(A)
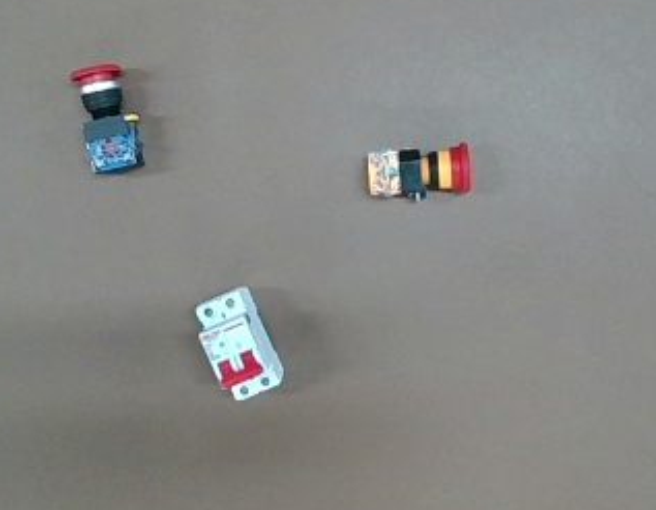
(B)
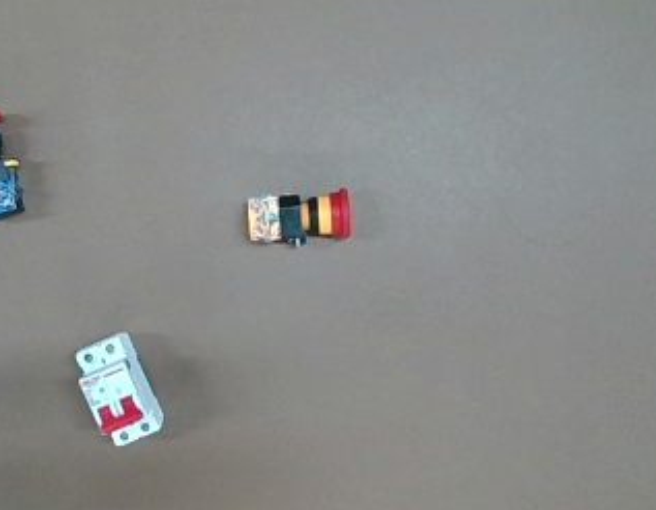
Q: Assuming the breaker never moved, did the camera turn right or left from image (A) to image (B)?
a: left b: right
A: b
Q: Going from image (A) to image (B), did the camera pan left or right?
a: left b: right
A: b
